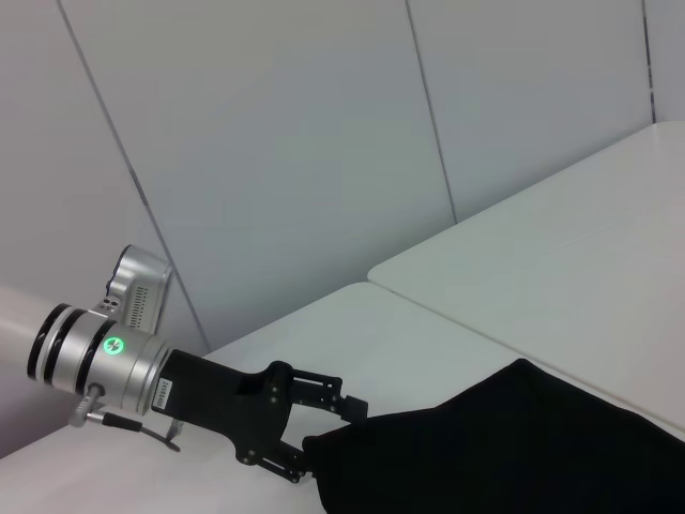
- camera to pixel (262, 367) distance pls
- That's 0.700 meters.
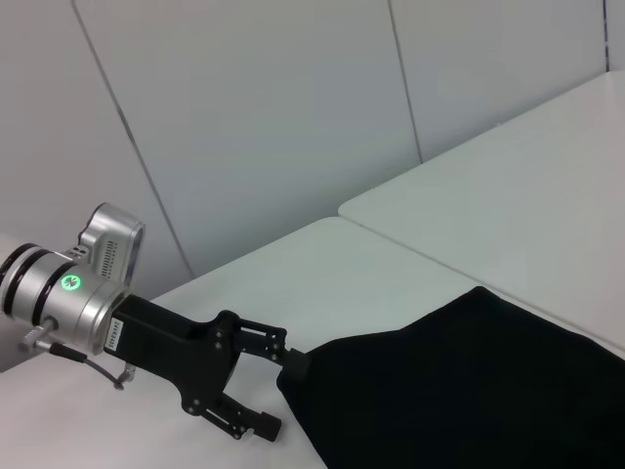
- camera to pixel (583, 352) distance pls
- That's 0.458 meters.
